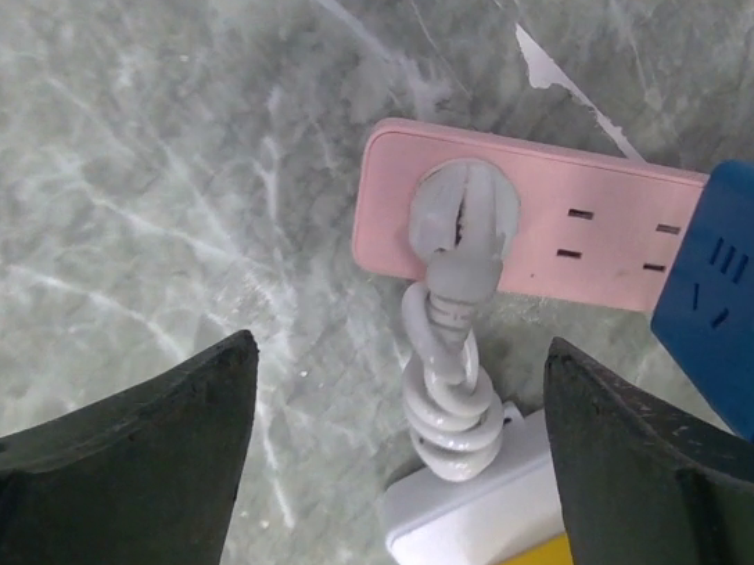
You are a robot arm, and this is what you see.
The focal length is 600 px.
Does the pink power strip at column 609, row 207 fall inside the left half of the frame?
no
Compared with panning right, does panning the camera left carry less or more chance of the pink power strip at column 609, row 207 blocking the middle of the view?
less
